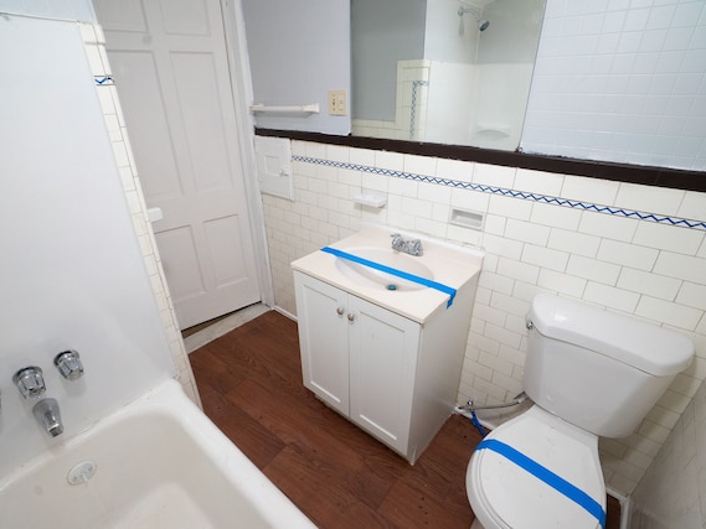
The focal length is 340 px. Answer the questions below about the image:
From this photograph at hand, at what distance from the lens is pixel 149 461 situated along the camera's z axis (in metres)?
1.25

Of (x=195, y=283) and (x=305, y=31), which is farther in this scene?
(x=195, y=283)

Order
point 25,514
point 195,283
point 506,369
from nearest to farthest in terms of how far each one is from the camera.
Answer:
point 25,514 → point 506,369 → point 195,283

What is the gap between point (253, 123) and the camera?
6.76 feet

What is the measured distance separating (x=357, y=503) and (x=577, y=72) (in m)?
1.71

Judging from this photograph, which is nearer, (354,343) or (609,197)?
(609,197)

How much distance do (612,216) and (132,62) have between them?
2.13 meters

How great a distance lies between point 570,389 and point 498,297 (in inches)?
16.1

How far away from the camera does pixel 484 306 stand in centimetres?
149

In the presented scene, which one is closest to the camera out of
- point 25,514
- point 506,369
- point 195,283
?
point 25,514

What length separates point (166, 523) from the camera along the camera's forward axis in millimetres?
1226

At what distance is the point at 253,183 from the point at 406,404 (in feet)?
5.31

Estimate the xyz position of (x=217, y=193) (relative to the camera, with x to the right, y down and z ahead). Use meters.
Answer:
(-0.84, -0.44, 2.14)

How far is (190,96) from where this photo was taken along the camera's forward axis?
6.12ft

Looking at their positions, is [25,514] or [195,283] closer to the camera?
[25,514]

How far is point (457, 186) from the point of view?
54.7 inches

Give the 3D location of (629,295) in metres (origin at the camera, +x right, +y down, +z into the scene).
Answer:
(0.90, 0.10, 1.13)

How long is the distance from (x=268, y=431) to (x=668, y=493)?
149 centimetres

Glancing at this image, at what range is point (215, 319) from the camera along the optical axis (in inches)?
96.6

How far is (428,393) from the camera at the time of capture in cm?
141

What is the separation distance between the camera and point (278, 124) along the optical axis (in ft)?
6.39

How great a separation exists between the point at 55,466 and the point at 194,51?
6.28 feet

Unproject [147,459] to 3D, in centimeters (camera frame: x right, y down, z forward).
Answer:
(-75, 71, 125)
